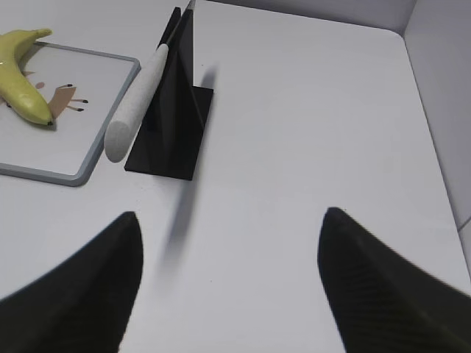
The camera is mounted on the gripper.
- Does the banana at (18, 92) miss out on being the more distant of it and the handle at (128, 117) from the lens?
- no
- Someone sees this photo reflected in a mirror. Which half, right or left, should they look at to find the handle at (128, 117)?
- right
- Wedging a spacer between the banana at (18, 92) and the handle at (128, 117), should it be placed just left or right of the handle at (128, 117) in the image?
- left
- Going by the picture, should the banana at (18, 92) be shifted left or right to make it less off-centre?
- right
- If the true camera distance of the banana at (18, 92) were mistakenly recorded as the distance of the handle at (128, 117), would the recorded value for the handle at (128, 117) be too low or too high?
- too high
